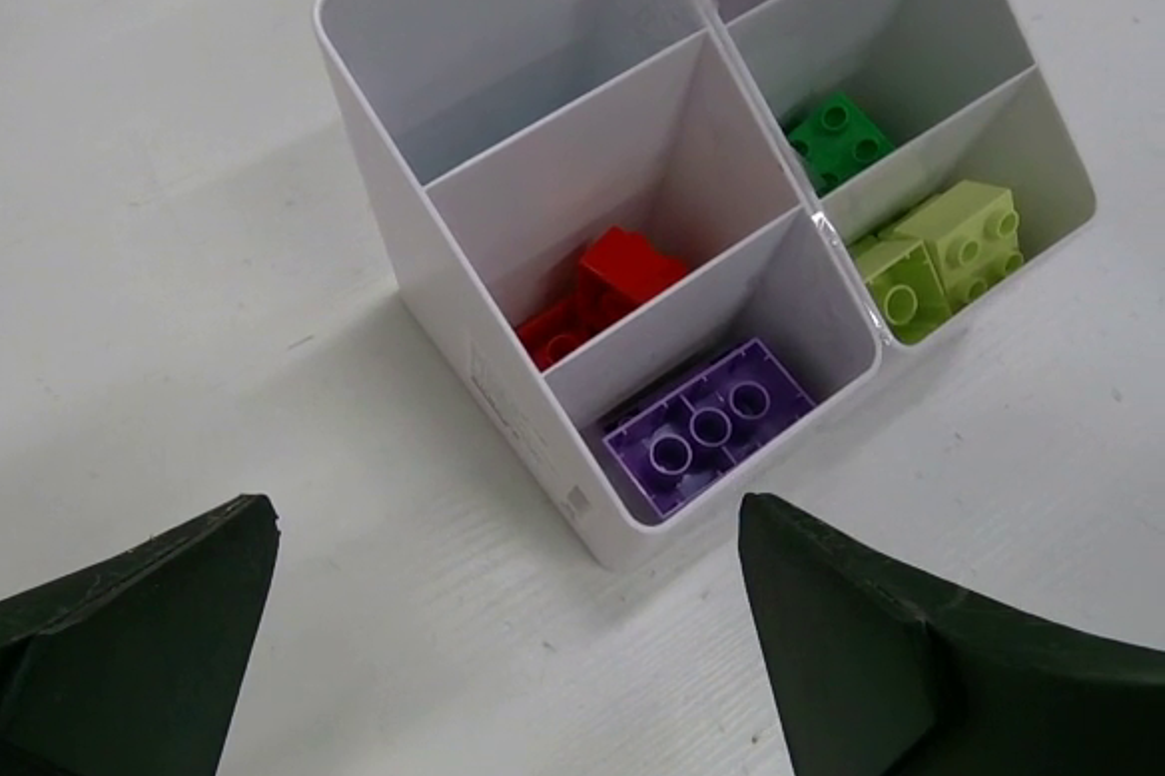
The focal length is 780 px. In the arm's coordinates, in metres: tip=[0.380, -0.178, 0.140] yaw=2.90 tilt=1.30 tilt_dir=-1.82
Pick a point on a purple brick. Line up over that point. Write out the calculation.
Purple brick: at (679, 439)
Going straight down, the gripper lands at: (513, 622)
Gap right in the image ~ 0.052 m
Gap up in the image ~ 0.048 m
Image right, in the arm's axes = (cos(yaw), sin(yaw)) = (cos(2.90), sin(2.90)) = (-0.971, 0.239)
Image up, in the arm's axes = (-sin(yaw), cos(yaw)) = (-0.239, -0.971)
Move = gap right * image right + gap up * image up = 0.052 * (-0.971, 0.239) + 0.048 * (-0.239, -0.971) = (-0.062, -0.034) m
New position = tip + move = (0.380, -0.178) + (-0.062, -0.034) = (0.318, -0.212) m
Distance to move = sqrt((-0.062)**2 + (-0.034)**2) = 0.071 m
Lined up before moving (within 0.02 m)? 0.071 >= 0.02, so no
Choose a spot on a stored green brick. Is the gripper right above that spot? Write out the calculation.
Stored green brick: at (968, 226)
Going straight down, the gripper lands at: (513, 622)
Gap right in the image ~ 0.146 m
Gap up in the image ~ 0.111 m
Image right, in the arm's axes = (cos(yaw), sin(yaw)) = (cos(2.90), sin(2.90)) = (-0.971, 0.239)
Image up, in the arm's axes = (-sin(yaw), cos(yaw)) = (-0.239, -0.971)
Move = gap right * image right + gap up * image up = 0.146 * (-0.971, 0.239) + 0.111 * (-0.239, -0.971) = (-0.168, -0.073) m
New position = tip + move = (0.380, -0.178) + (-0.168, -0.073) = (0.212, -0.251) m
Distance to move = sqrt((-0.168)**2 + (-0.073)**2) = 0.183 m
Lined up (within 0.02 m)? 0.183 >= 0.02, so no
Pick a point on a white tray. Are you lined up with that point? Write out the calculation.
White tray: at (547, 90)
Going straight down, the gripper lands at: (513, 622)
Gap right in the image ~ 0.012 m
Gap up in the image ~ 0.165 m
Image right, in the arm's axes = (cos(yaw), sin(yaw)) = (cos(2.90), sin(2.90)) = (-0.971, 0.239)
Image up, in the arm's axes = (-sin(yaw), cos(yaw)) = (-0.239, -0.971)
Move = gap right * image right + gap up * image up = 0.012 * (-0.971, 0.239) + 0.165 * (-0.239, -0.971) = (-0.051, -0.157) m
New position = tip + move = (0.380, -0.178) + (-0.051, -0.157) = (0.329, -0.335) m
Distance to move = sqrt((-0.051)**2 + (-0.157)**2) = 0.165 m
Lined up (within 0.02 m)? 0.165 >= 0.02, so no
